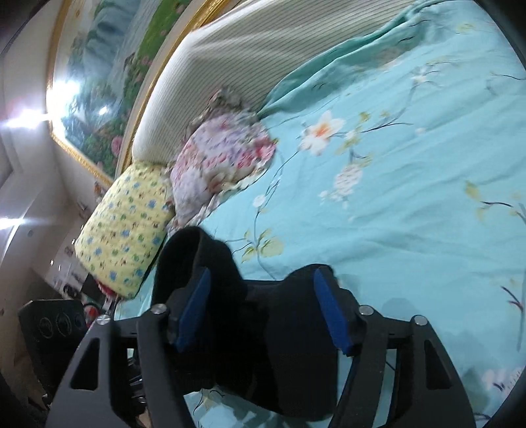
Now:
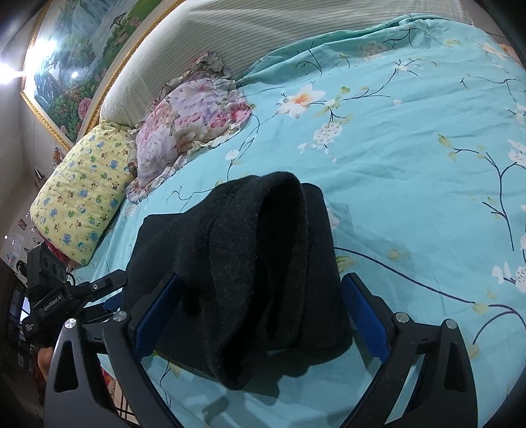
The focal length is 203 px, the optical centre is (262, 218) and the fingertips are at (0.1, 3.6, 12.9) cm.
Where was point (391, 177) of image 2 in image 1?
[411, 249]
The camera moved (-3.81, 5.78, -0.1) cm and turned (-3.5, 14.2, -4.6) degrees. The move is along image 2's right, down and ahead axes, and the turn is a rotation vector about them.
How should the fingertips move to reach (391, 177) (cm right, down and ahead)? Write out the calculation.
In image 1: (411, 249)
Lens distortion: too large to triangulate
Estimated depth ≈ 15.0 cm
Right of the camera ≈ 11.3 cm
Down from the camera ≈ -3.6 cm
From the fingertips = (right, down, depth) − fingertips = (11.3, -3.6, 15.0) − (0.1, 3.6, 12.9) = (11.2, -7.2, 2.1) cm
Between the fingers? no
